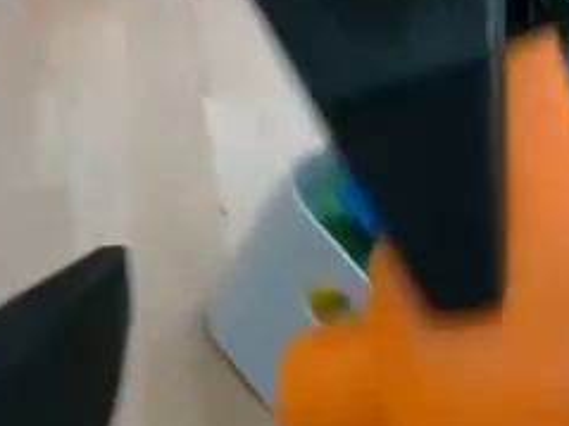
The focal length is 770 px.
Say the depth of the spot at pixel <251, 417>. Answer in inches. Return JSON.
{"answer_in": 12.0}
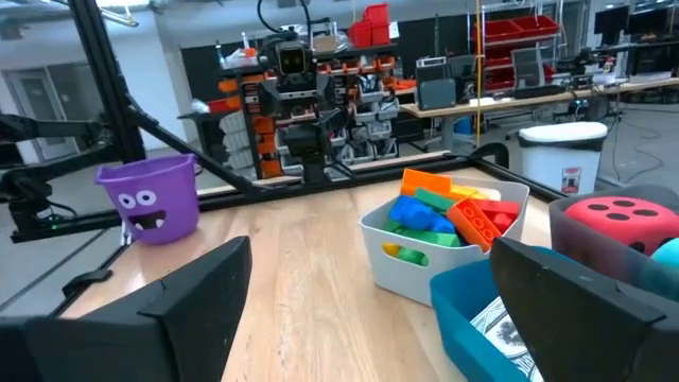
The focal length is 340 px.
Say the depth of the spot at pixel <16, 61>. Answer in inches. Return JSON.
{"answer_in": 166.3}
